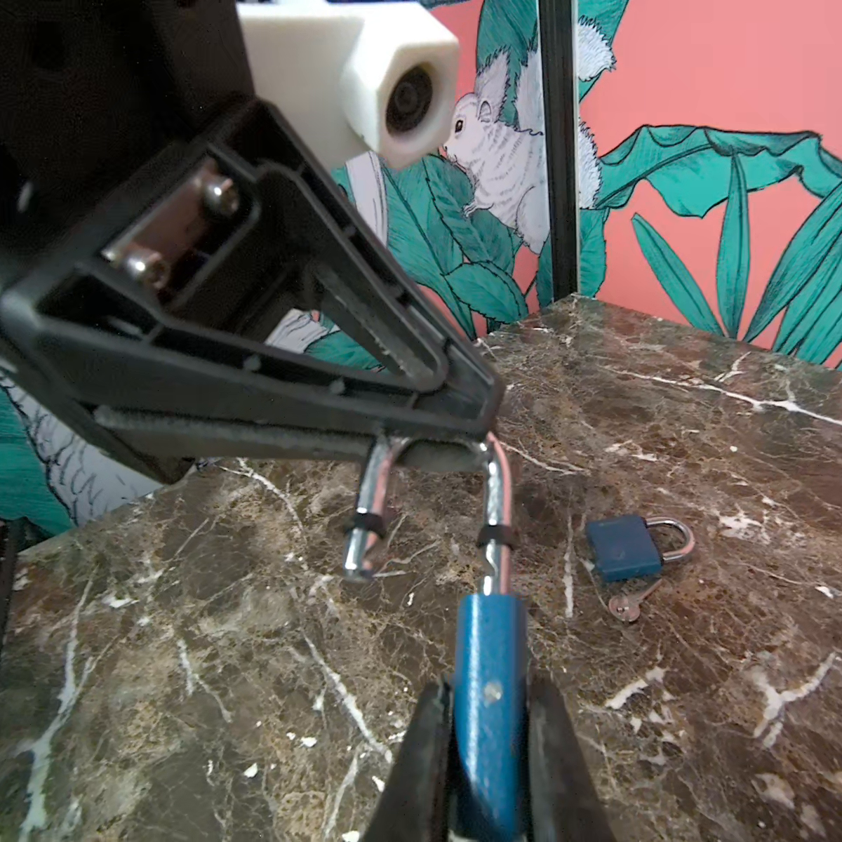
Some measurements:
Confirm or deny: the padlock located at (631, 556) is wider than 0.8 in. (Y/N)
Y.

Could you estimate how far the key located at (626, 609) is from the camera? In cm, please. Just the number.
30

